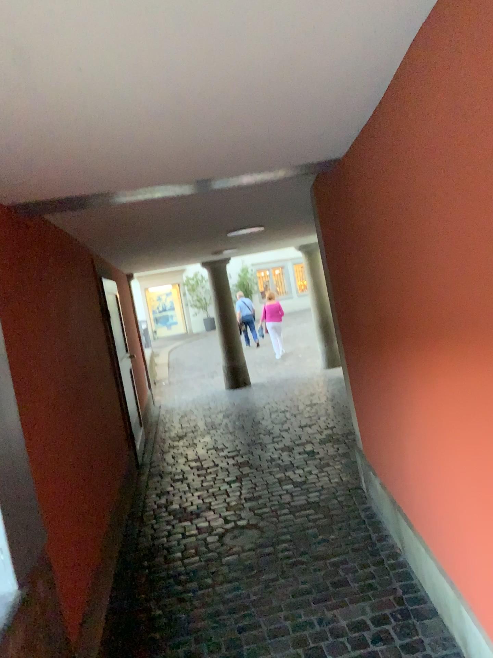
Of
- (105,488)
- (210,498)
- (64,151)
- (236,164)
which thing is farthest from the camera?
(210,498)

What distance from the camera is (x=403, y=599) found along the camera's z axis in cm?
237

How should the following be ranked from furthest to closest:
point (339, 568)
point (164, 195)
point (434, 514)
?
point (164, 195), point (339, 568), point (434, 514)

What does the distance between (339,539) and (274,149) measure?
208 cm

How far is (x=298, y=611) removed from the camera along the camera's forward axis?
94.5 inches

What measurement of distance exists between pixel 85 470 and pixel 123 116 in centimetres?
214

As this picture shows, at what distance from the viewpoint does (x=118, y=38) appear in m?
1.05

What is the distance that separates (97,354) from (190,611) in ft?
7.24

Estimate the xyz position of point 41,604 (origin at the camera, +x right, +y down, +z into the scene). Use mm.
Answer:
(-693, 956, 1858)

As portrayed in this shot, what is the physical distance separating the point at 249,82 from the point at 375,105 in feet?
1.79

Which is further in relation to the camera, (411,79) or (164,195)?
(164,195)

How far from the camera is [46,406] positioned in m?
2.42

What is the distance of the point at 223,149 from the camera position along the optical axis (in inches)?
81.9

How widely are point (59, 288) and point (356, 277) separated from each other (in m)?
1.66

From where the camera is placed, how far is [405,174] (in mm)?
1631

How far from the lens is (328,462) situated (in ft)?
14.0

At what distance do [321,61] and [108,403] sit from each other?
342 centimetres

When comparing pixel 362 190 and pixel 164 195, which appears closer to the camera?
pixel 362 190

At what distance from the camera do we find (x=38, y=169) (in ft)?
6.27

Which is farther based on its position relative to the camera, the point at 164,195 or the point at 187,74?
the point at 164,195

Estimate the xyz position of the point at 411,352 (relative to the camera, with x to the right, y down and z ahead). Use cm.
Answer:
(59, 11, 195)

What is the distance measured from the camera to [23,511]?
1.88m

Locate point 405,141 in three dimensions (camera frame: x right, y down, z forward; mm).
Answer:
(458, -514, 1563)
